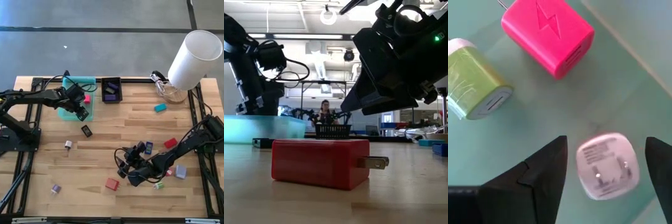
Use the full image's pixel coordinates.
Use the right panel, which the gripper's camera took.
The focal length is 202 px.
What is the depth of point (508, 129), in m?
0.136
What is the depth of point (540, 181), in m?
0.064
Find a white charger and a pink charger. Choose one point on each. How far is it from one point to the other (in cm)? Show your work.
White charger: at (605, 167), depth ≈ 10.4 cm
Pink charger: at (550, 33), depth ≈ 10.9 cm
Gap in the image plane ≈ 7.7 cm
Depth gap = 10.9 - 10.4 = 0.5 cm
Total distance = sqrt(gap in the image plane^2 + depth gap^2) = sqrt(7.7^2 + 0.5^2) = 7.7 cm
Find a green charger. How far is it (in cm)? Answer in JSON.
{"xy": [465, 77], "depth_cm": 10.8}
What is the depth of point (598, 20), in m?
0.145
